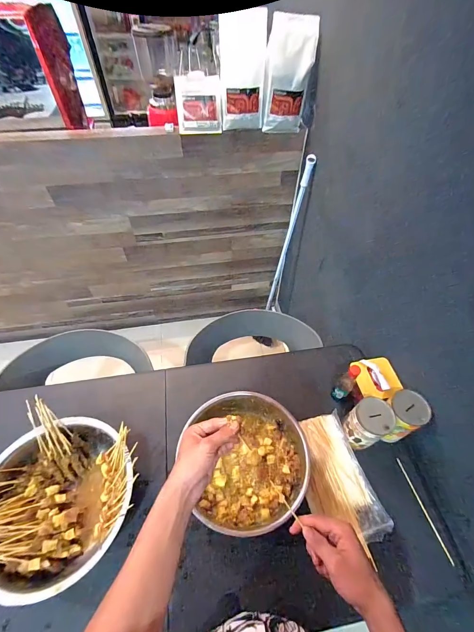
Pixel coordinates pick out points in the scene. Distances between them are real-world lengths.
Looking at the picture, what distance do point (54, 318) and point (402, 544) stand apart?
6.141 ft

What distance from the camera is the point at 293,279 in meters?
1.44

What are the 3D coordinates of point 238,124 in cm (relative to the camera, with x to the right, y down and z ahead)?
(0.8, -69.3, 106.3)

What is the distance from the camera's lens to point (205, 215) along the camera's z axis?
52.93 inches

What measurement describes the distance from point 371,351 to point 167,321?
1.32 metres

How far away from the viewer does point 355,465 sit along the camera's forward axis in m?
0.66

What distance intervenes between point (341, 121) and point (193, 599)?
1.26 metres

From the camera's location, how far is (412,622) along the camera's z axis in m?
0.58

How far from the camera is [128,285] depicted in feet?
5.13

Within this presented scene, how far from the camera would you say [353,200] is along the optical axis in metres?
0.88

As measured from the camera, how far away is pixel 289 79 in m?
0.96

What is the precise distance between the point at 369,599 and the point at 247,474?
0.34 metres

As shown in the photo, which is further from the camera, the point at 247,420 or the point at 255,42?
the point at 255,42

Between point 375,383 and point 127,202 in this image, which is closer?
point 375,383

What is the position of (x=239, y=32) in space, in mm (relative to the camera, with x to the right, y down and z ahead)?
(9, -886, 925)

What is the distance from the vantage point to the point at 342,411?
2.453 feet

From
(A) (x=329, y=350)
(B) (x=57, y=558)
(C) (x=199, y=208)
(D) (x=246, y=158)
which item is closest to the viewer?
(B) (x=57, y=558)

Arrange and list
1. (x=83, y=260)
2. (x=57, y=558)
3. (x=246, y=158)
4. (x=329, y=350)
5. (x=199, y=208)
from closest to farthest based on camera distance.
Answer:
(x=57, y=558)
(x=329, y=350)
(x=246, y=158)
(x=199, y=208)
(x=83, y=260)

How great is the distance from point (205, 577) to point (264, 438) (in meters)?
0.30

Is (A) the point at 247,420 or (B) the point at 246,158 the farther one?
(B) the point at 246,158

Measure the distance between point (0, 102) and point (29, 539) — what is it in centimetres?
133.6

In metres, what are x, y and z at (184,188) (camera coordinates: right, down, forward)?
(-0.218, -0.534, 1.225)

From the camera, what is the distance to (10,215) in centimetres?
119.3
